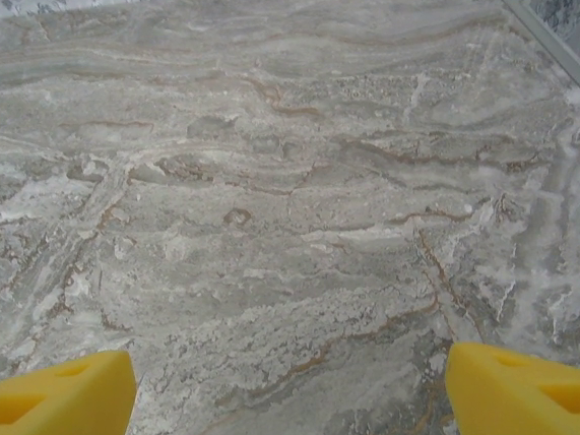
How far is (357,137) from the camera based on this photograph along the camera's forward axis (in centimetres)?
24.8

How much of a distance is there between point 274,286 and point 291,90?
0.150 m

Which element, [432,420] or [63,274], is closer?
[432,420]

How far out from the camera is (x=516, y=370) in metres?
0.074

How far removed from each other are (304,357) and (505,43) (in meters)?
0.279

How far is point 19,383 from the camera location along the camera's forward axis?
2.92 inches

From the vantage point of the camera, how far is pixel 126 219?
0.724 ft

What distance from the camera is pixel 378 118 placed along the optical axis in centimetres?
25.8

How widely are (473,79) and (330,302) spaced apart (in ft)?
0.642

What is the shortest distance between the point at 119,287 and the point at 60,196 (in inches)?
3.10

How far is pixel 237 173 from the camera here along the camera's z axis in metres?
0.236

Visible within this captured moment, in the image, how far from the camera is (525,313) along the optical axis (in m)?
0.179

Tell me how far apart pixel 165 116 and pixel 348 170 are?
0.434ft

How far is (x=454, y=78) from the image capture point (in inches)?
10.93

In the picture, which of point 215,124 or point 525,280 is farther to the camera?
point 215,124

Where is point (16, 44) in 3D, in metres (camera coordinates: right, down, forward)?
(-0.237, -0.150, 0.336)

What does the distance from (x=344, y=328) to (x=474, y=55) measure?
0.764 ft

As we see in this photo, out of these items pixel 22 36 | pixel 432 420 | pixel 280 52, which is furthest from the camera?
pixel 22 36

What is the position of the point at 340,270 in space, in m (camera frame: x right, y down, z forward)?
(0.025, 0.026, 0.196)

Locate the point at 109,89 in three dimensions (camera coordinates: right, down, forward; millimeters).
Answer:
(-134, -95, 291)

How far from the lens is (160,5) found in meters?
0.362

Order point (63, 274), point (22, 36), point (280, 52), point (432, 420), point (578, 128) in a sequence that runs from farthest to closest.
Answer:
point (22, 36) → point (280, 52) → point (578, 128) → point (63, 274) → point (432, 420)

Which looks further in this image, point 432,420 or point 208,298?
point 208,298
